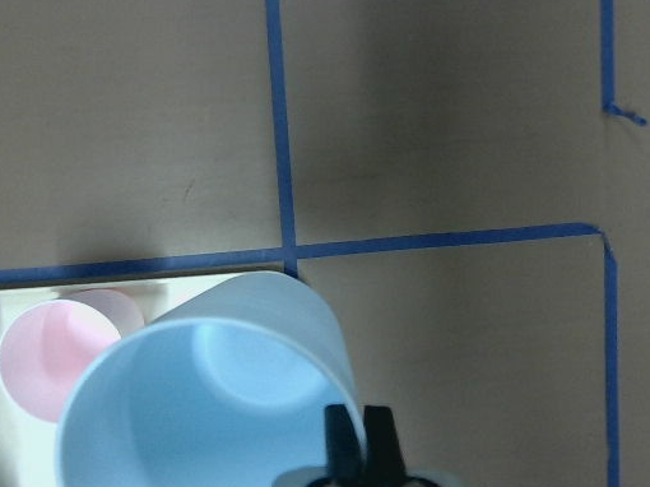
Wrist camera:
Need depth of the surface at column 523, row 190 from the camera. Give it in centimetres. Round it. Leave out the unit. 44
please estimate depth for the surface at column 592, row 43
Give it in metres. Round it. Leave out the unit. 0.43
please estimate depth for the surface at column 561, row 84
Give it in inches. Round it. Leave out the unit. 17
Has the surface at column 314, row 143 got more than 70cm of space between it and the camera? no
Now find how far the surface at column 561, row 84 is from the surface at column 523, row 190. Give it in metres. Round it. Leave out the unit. 0.08
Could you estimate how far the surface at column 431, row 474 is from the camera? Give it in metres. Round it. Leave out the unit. 0.13
